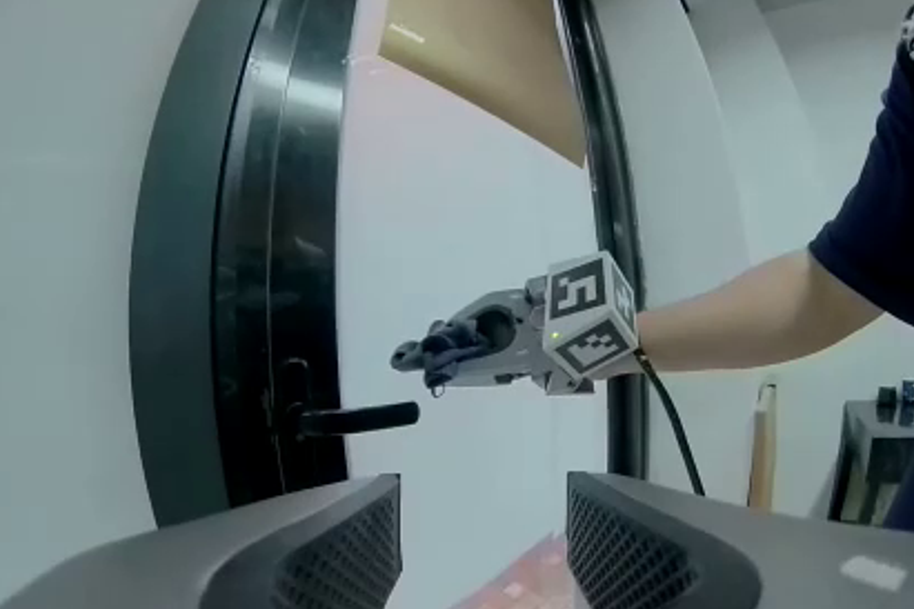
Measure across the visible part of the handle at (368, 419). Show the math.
True size ≈ 11.7 cm
Opposite edges: (296, 425), (418, 415)
Size in the image = √((418 - 296)² + (425 - 415)²) = 122 px
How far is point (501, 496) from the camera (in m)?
0.520
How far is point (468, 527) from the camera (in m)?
0.464
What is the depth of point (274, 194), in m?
0.272
